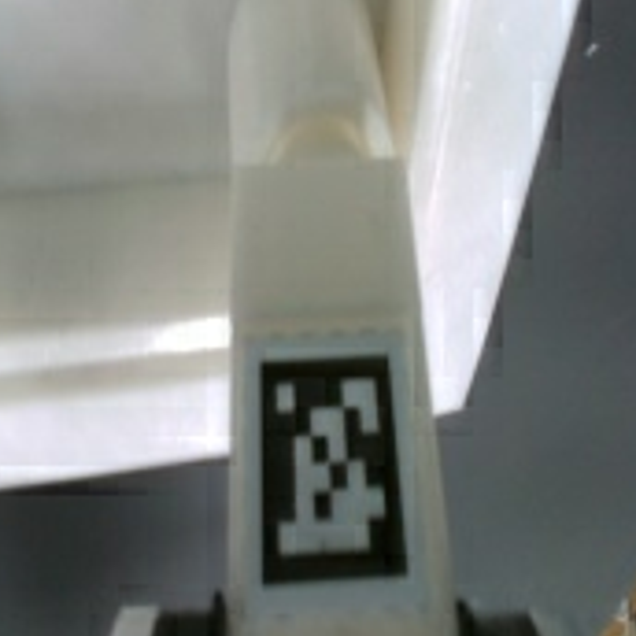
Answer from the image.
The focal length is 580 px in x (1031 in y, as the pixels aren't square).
| additional distance point (68, 49) beyond point (342, 197) | 43 mm |
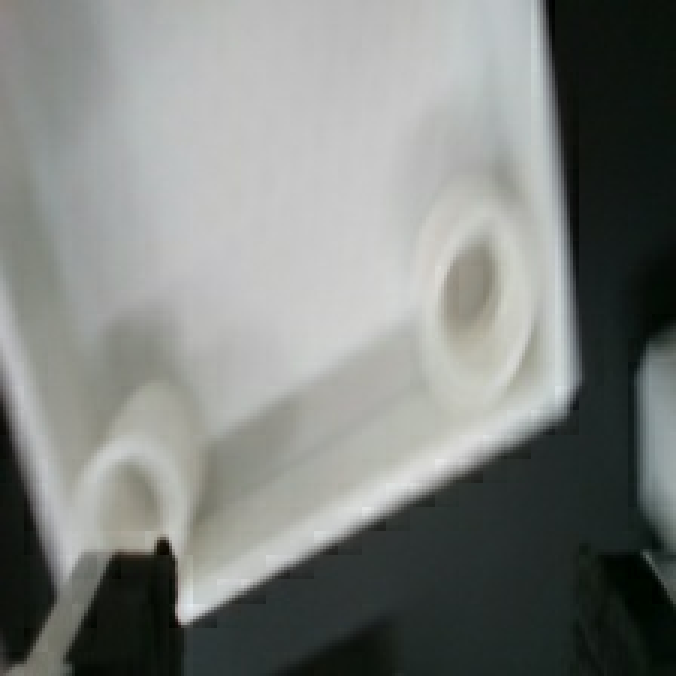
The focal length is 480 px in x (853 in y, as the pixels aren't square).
| additional distance point (460, 218) beyond point (629, 641) | 95 mm |
